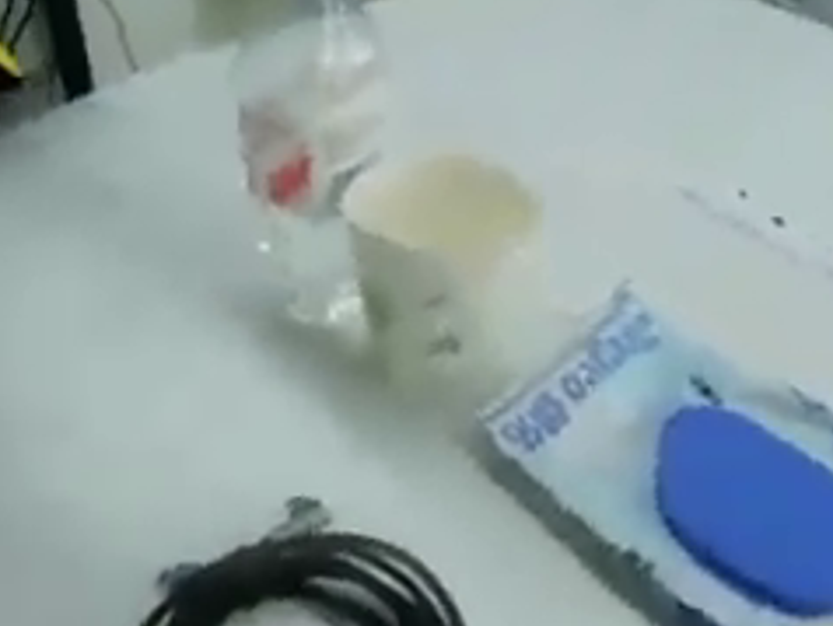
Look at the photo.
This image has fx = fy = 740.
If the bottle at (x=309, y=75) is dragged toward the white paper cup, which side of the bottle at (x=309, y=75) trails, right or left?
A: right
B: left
B
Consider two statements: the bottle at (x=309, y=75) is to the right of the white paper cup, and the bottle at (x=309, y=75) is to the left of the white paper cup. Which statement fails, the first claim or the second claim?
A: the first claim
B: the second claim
A
